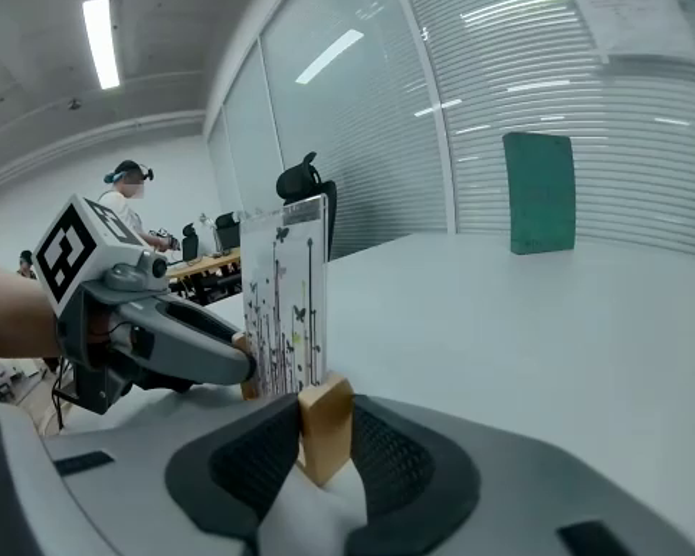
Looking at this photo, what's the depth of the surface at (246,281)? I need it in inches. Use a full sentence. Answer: The camera is separated from the surface at (246,281) by 5.0 inches.
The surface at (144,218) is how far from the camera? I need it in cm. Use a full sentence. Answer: Measured from the camera, the surface at (144,218) is 248.3 centimetres away.
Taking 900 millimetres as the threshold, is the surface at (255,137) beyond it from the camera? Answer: Yes
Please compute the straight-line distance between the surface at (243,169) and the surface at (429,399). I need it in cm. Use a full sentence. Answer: Between the surface at (243,169) and the surface at (429,399), the distance is 256.4 centimetres.
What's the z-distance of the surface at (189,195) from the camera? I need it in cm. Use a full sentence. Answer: Along the camera's viewing axis, the surface at (189,195) is 290.6 centimetres out.
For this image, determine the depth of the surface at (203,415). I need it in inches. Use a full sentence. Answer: In camera coordinates, the surface at (203,415) has a depth of 6.0 inches.
